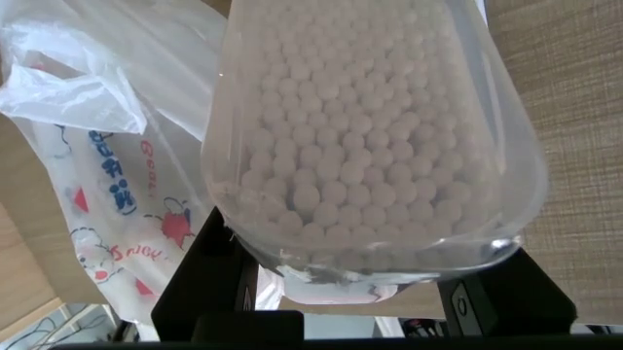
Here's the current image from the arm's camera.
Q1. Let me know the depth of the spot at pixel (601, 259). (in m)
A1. 0.180 metres.

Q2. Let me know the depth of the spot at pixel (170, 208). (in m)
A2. 0.327 metres.

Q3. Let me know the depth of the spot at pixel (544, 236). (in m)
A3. 0.189 metres.

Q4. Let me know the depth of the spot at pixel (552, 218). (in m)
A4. 0.184 metres.

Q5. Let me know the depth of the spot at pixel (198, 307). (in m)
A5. 0.069 metres.

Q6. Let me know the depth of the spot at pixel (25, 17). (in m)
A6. 0.178 metres.

